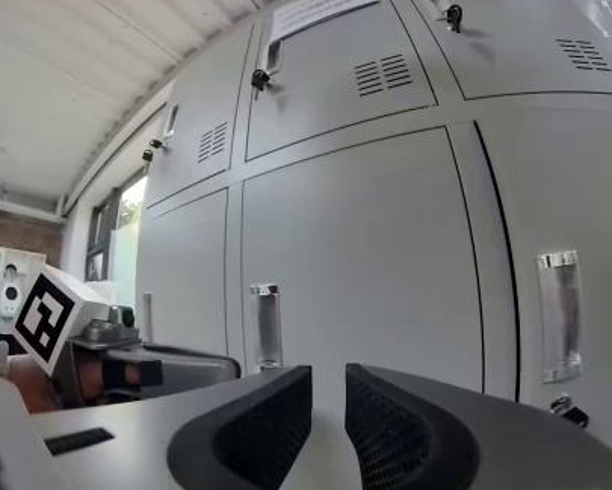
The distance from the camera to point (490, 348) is 0.149 metres.
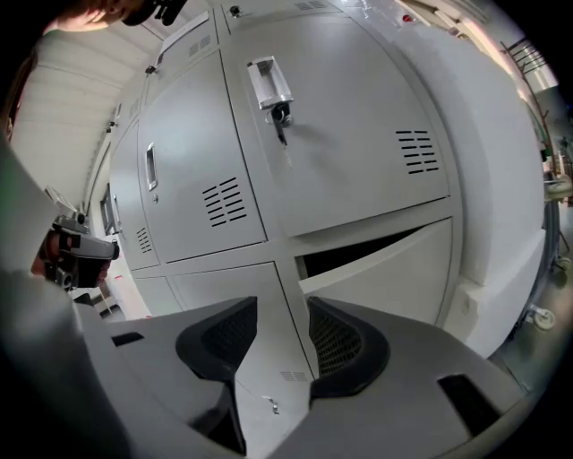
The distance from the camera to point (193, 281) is 0.235 metres.
